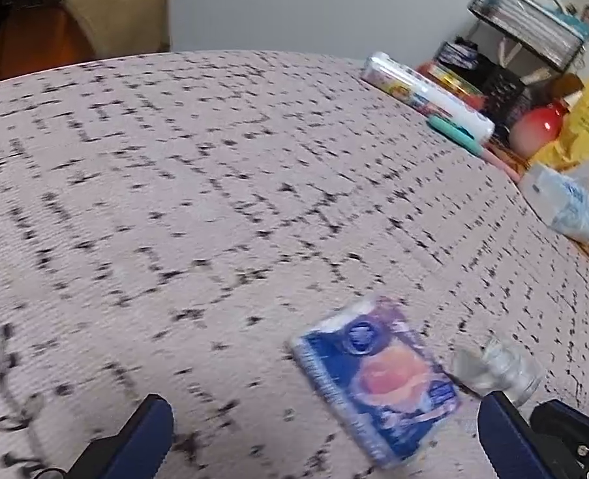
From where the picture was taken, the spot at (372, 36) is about 104 cm away.
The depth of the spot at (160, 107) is 28 cm.
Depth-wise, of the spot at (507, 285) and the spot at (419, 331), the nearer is the spot at (419, 331).
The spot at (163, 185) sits 22 cm from the camera.
